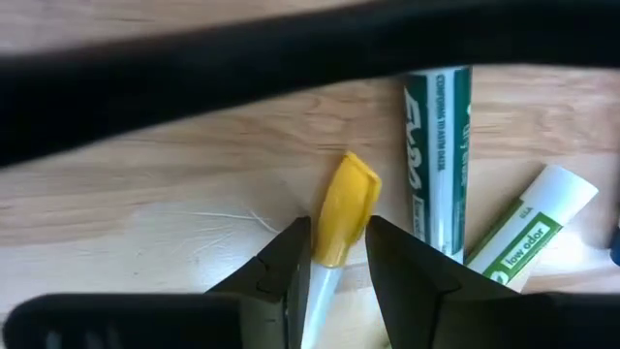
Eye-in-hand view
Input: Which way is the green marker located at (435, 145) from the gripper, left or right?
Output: Easy: right.
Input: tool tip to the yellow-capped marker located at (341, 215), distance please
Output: roughly 0.5 in
